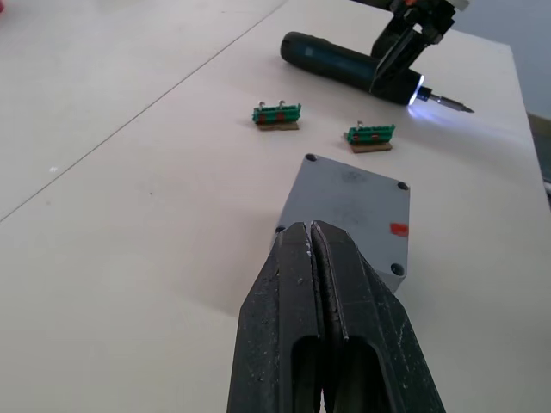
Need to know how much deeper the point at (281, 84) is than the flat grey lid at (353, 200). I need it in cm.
20 cm
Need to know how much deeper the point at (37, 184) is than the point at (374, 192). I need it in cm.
5 cm
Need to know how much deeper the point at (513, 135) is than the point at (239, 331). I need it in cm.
33 cm
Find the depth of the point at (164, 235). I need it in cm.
24 cm
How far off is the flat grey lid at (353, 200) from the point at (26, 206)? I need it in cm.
23 cm
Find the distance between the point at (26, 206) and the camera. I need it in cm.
25 cm
